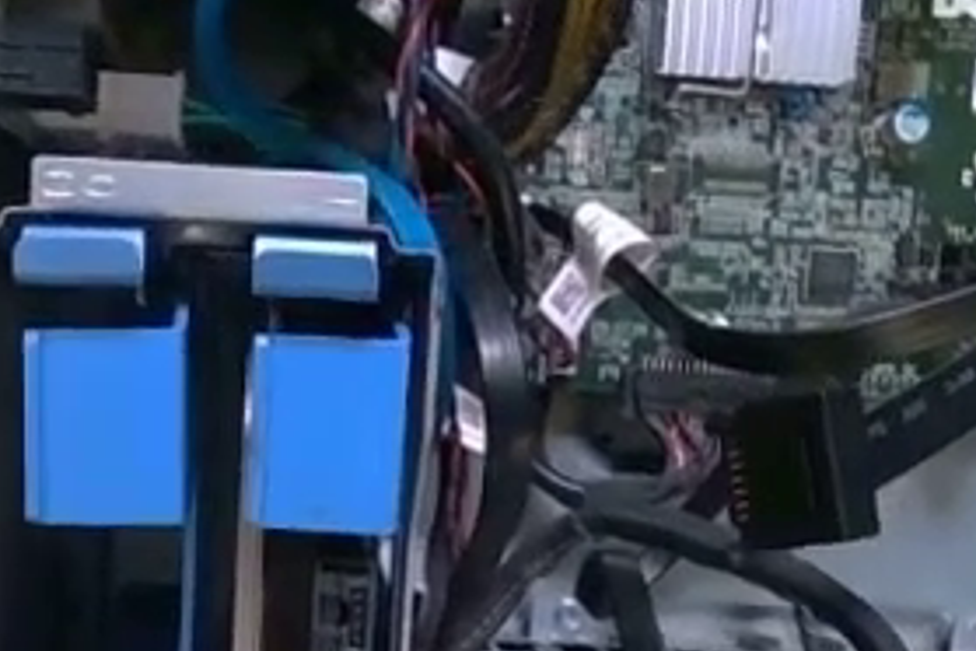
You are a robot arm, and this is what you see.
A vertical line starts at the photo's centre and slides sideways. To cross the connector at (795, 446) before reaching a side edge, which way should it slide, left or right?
right

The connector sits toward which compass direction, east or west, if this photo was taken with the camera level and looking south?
west

